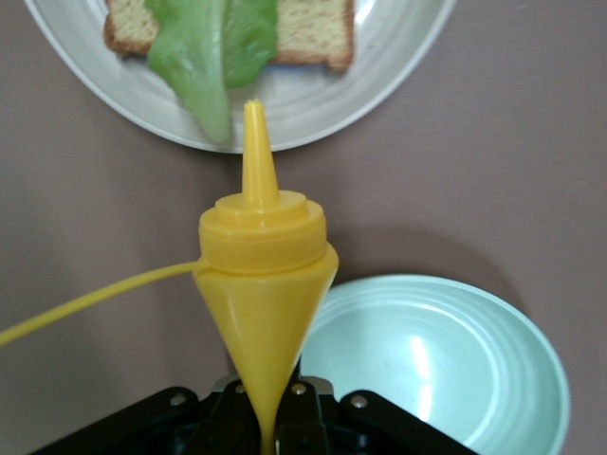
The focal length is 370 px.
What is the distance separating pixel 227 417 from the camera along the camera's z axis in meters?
0.103

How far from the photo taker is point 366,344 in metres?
0.230

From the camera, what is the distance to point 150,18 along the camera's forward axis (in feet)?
0.542

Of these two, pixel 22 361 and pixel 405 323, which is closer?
pixel 405 323

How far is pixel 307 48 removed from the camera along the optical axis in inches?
6.64

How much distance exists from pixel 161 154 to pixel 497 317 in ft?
0.696

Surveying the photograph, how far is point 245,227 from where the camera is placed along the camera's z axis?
102 millimetres

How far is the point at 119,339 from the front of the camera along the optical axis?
246 millimetres

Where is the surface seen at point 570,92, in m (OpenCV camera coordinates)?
(0.137, -0.071, 0.189)

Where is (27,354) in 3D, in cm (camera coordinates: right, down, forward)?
(-19.4, 8.7, 25.2)

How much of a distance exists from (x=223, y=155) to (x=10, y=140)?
124 mm

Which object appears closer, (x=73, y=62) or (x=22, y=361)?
(x=73, y=62)

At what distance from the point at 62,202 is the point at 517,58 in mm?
266

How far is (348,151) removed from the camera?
201 millimetres

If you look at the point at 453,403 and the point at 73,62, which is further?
the point at 453,403

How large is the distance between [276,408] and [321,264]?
0.152 feet

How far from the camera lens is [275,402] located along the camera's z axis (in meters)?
0.111
